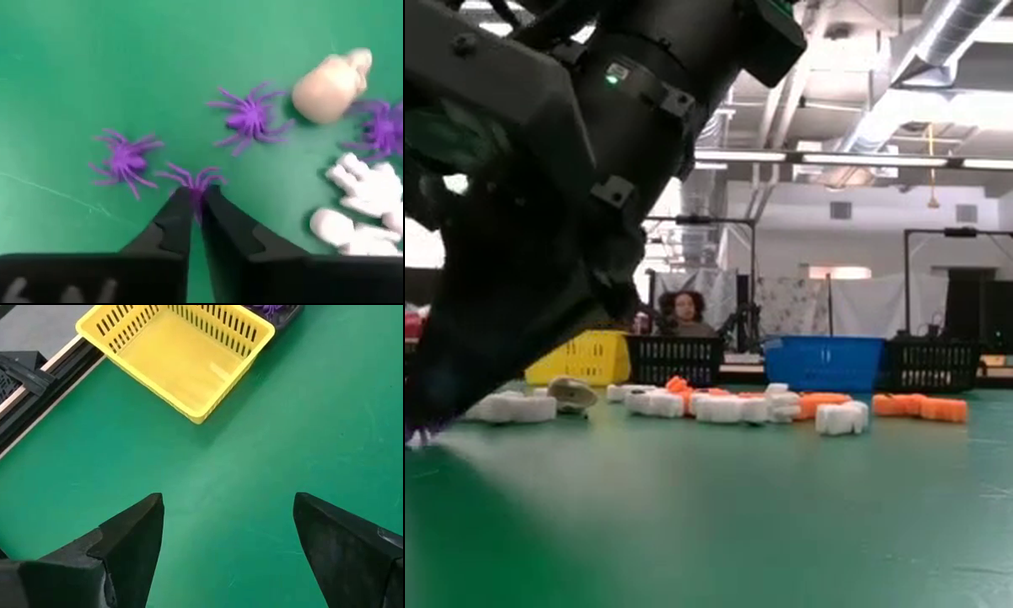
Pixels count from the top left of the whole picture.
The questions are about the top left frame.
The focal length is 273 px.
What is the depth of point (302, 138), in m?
0.096
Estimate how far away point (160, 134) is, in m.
0.104
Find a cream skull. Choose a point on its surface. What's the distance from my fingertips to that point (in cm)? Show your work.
Where the fingertips would meet: at (195, 198), depth ≈ 10.9 cm
Cream skull: at (330, 84), depth ≈ 8.6 cm
Forward = object depth - fingertip depth = 8.6 - 10.9 = -2.3 cm
Right of the fingertips ≈ 4.1 cm
Down from the fingertips ≈ -4.0 cm
Total distance = √(forward² + right² + down²) = √((-2.3)² + 4.1² + (-4.0)²) = 6.2 cm
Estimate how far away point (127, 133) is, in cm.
10.6
